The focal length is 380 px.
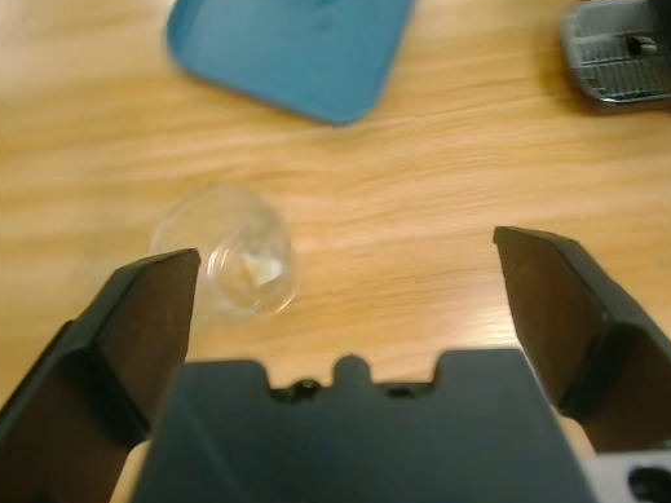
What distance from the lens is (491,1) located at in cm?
31.7

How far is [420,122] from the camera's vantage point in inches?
11.82

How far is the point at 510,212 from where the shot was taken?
0.943ft

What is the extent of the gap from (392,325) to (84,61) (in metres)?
0.31

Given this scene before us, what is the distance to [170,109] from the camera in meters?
0.30

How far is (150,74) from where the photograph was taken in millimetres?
308

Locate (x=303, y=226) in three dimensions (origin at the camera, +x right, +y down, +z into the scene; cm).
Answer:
(-2.4, -1.8, 28.7)

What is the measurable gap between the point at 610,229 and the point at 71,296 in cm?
40.0

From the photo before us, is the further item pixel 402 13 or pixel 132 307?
pixel 402 13

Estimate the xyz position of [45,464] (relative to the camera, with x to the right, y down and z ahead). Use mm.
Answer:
(-48, 35, 61)

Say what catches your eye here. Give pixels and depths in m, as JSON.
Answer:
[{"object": "cup", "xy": [235, 260], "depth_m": 0.284}]

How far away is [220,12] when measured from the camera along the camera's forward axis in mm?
316

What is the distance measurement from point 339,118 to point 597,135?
0.20m

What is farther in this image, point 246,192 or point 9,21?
point 9,21

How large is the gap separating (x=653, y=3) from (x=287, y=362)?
14.74 inches

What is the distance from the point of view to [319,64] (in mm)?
306

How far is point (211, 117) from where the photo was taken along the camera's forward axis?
30.2 centimetres

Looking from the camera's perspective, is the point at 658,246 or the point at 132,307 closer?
the point at 132,307
